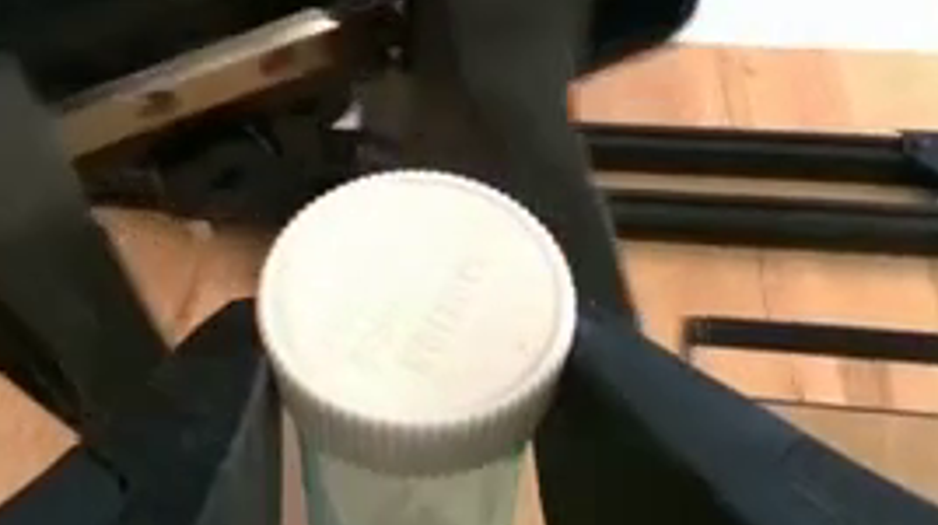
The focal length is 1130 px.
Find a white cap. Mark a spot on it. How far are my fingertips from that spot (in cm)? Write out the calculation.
Where the fingertips would meet: at (417, 342), depth ≈ 10.9 cm
White cap: at (414, 288), depth ≈ 9.2 cm
Forward = object depth - fingertip depth = 9.2 - 10.9 = -1.7 cm
Right of the fingertips ≈ -0.2 cm
Down from the fingertips ≈ -0.7 cm
Straight-line distance = √(forward² + right² + down²) = √((-1.7)² + (-0.2)² + (-0.7)²) = 1.8 cm
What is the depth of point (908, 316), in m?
0.553
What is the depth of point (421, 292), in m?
0.091
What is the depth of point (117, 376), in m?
0.134
